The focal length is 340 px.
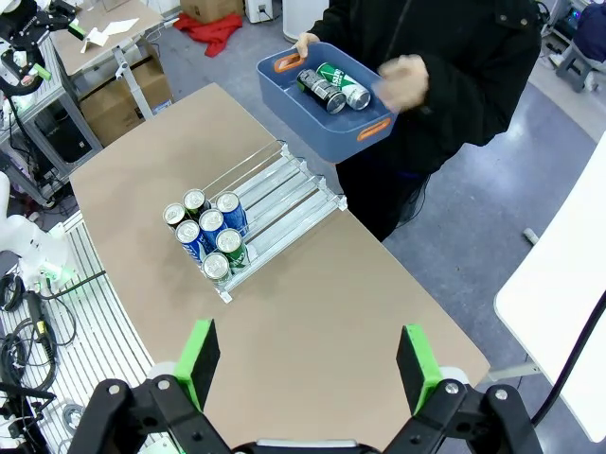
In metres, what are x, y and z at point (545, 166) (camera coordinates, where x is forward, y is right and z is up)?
(2.008, 1.801, 0.514)

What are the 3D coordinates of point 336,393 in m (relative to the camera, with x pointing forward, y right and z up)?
(0.663, 0.074, -0.333)

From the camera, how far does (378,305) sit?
2.437 ft

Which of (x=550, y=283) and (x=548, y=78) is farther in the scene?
(x=548, y=78)

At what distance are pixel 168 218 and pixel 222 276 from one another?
0.194m

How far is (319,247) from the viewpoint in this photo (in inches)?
31.66

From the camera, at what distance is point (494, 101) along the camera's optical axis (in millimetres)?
586

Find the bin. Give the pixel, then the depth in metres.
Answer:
[303,117], 0.608 metres

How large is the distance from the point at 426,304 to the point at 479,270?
3.937 ft

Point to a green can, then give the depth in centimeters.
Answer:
(346,85), 66.3 centimeters

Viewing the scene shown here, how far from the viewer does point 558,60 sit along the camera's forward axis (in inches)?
100.07

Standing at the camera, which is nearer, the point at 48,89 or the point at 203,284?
the point at 203,284

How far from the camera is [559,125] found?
2.205m

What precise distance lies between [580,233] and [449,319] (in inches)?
22.80

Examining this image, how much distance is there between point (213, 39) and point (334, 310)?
271.8 centimetres

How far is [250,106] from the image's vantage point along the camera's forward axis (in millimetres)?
2202

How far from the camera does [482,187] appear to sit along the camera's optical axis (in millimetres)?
1927

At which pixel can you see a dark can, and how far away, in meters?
(321, 90), 0.653 meters

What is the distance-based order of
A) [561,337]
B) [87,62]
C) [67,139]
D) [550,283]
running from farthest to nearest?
[67,139], [87,62], [550,283], [561,337]

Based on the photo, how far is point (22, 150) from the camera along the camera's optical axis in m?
1.688
